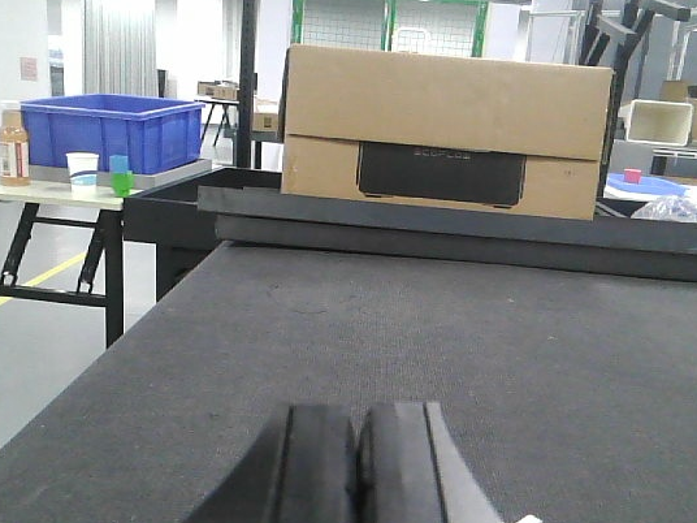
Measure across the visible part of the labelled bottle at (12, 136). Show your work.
Actual span: about 18.7 cm
Endpoints: (11, 101), (14, 185)
Span in the image = sqrt((14 - 11)^2 + (185 - 101)^2) = 84 px
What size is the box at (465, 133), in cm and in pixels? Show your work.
Actual span: about 46.7 cm
Endpoints: (283, 119), (601, 144)
Span in the image = sqrt((601 - 283)^2 + (144 - 119)^2) = 319 px
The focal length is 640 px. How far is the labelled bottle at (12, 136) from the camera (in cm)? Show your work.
Depth = focal length * actual span / span in the image = 640 * 18.7 / 84 = 142.5 cm
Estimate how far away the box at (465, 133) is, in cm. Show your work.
Depth = focal length * actual span / span in the image = 640 * 46.7 / 319 = 93.7 cm
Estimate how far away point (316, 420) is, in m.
0.101
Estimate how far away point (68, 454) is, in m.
0.426
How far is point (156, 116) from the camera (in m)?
1.584
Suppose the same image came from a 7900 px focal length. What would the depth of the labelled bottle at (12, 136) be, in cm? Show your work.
Depth = focal length * actual span / span in the image = 7900 * 18.7 / 84 = 1758.7 cm
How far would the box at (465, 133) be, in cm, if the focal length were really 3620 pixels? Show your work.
Depth = focal length * actual span / span in the image = 3620 * 46.7 / 319 = 529.9 cm
